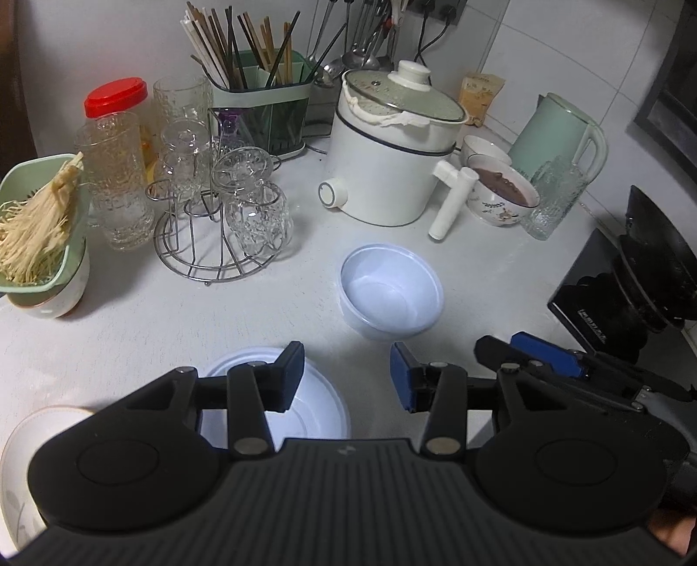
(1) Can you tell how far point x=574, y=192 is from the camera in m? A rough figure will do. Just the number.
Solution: 0.48
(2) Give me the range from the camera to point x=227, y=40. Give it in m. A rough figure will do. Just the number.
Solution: 0.32
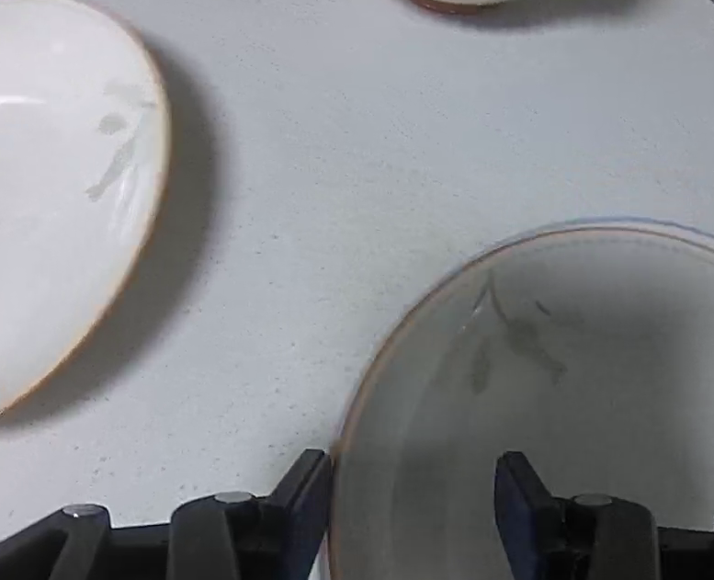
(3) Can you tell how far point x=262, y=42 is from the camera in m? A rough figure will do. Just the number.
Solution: 0.28
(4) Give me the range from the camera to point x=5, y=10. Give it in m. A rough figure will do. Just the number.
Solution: 0.24
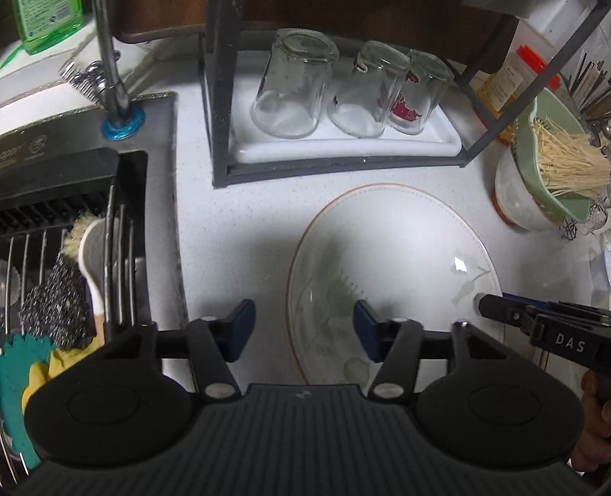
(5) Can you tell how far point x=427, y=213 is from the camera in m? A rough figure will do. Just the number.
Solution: 0.22
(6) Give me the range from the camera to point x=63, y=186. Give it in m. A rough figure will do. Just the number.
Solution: 0.18
